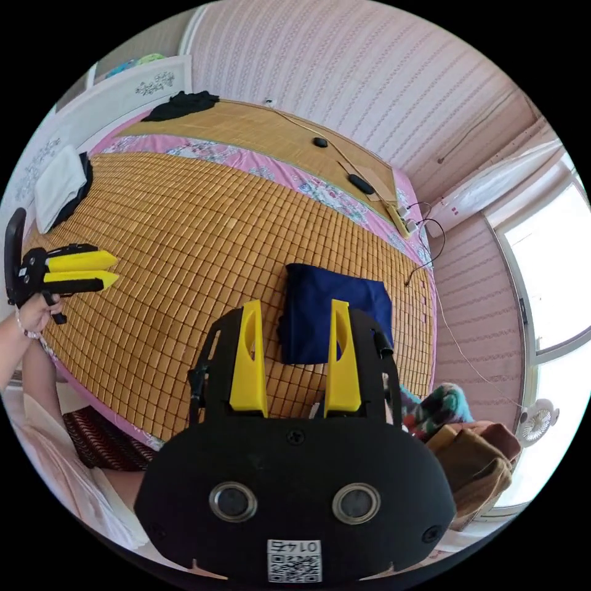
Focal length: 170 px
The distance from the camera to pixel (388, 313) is forty-seven centimetres.
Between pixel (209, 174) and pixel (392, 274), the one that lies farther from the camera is pixel (392, 274).
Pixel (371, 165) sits eighty-nine centimetres from the camera.
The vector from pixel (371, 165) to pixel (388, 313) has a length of one hundred seven centimetres.
